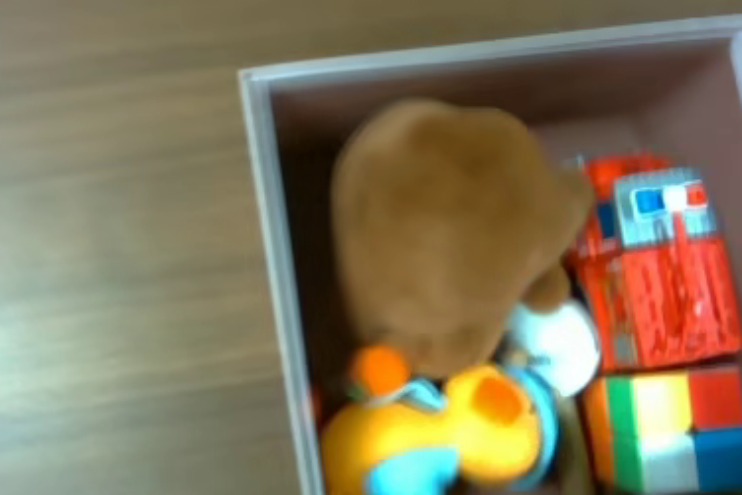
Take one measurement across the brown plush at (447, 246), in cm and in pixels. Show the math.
Actual span ≈ 10.2 cm
Opposite edges: (414, 368), (485, 109)
Apparent span = sqrt((485 - 414)^2 + (368 - 109)^2) = 269 px
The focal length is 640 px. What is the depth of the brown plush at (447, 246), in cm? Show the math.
Distance from the camera = focal length * actual span / apparent span = 640 * 10.2 / 269 = 24.3 cm
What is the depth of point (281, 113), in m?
0.252
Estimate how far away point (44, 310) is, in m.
0.294
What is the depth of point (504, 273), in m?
0.234
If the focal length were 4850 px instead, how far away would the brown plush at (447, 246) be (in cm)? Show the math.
Distance from the camera = focal length * actual span / apparent span = 4850 * 10.2 / 269 = 183.9 cm
